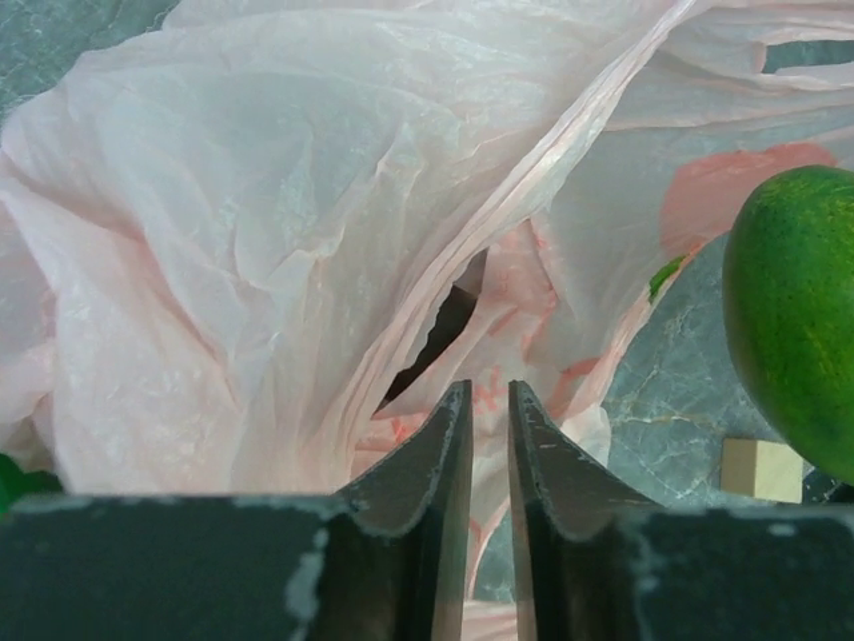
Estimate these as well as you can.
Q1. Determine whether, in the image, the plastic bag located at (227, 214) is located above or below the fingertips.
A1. Above.

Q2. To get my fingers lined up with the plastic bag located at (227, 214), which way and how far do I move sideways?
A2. 2.8 inches left.

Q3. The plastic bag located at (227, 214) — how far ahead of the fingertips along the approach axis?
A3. 1.7 inches.

